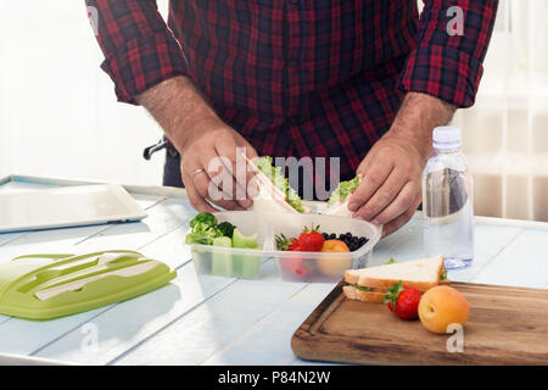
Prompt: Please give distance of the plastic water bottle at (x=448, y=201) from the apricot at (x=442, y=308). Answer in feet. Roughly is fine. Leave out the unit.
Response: 1

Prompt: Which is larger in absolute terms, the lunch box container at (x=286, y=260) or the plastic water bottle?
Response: lunch box container

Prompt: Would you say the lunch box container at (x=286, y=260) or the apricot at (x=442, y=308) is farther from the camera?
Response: lunch box container

